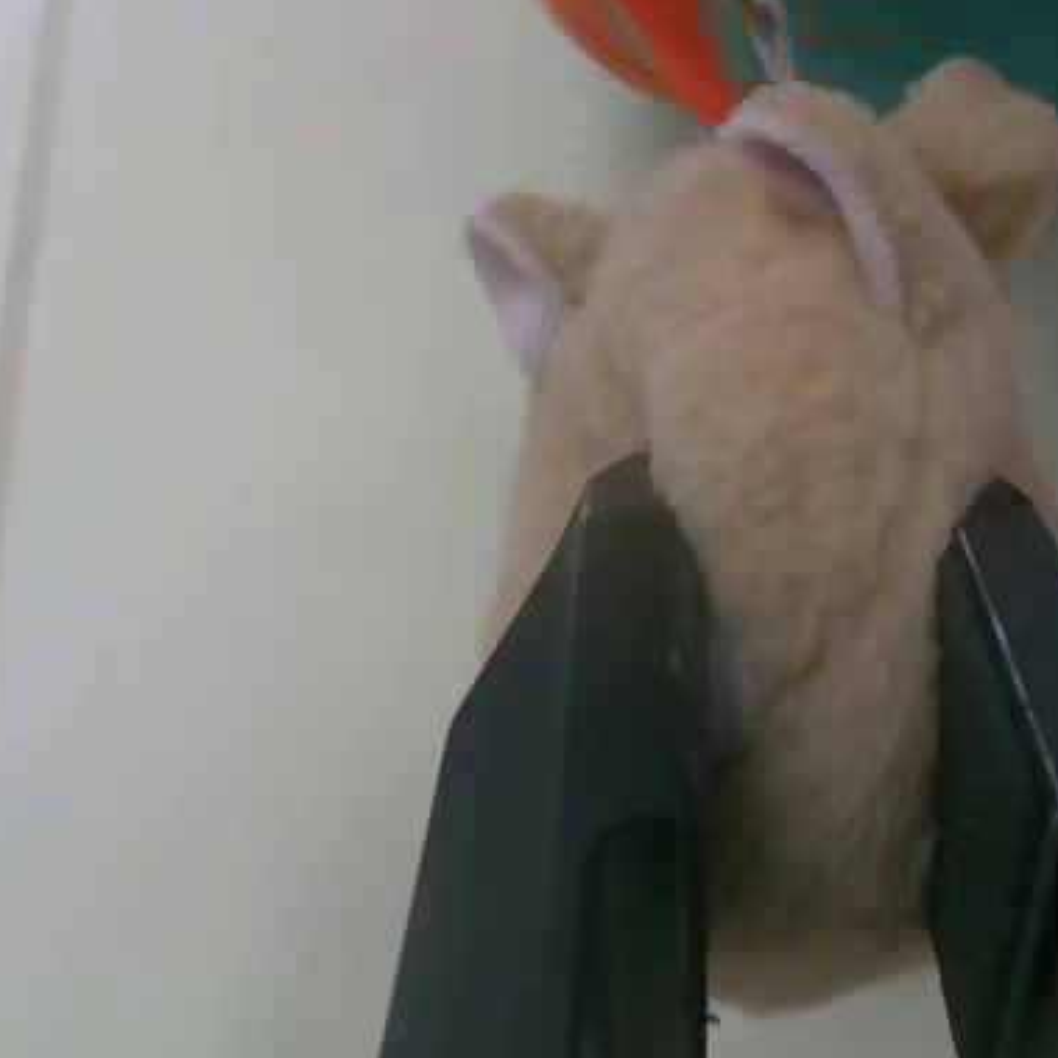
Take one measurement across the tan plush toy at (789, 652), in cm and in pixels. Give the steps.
True size ≈ 6.8 cm
Edges: (763, 91), (806, 1005)
Size in the image = sqrt((806 - 763)^2 + (1005 - 91)^2) = 915 px
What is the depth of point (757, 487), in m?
0.07
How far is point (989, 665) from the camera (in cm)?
6.3
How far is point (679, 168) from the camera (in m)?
0.10
